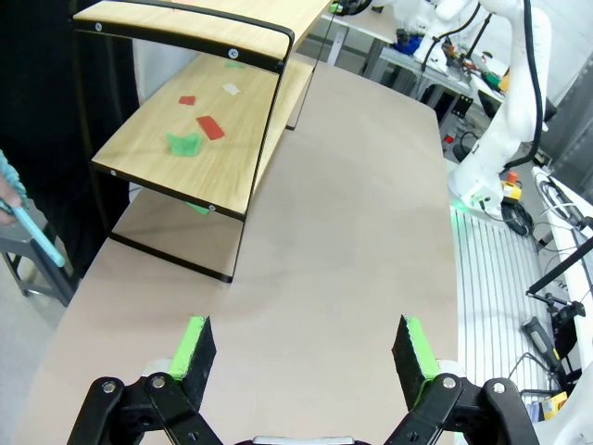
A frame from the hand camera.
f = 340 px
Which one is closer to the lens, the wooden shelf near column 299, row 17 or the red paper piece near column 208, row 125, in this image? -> I'd say the wooden shelf.
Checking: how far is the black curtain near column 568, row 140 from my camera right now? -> I'd estimate 264.5 cm.
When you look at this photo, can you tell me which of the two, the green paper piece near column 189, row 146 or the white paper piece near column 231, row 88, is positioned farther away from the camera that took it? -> The white paper piece.
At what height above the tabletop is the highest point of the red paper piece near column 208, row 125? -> It reaches 16.2 cm.
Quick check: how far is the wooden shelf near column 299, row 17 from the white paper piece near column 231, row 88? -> Just about 23.2 cm.
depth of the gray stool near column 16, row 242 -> Maybe 84.7 cm.
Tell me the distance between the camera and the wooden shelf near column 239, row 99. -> Its depth is about 47.6 cm.
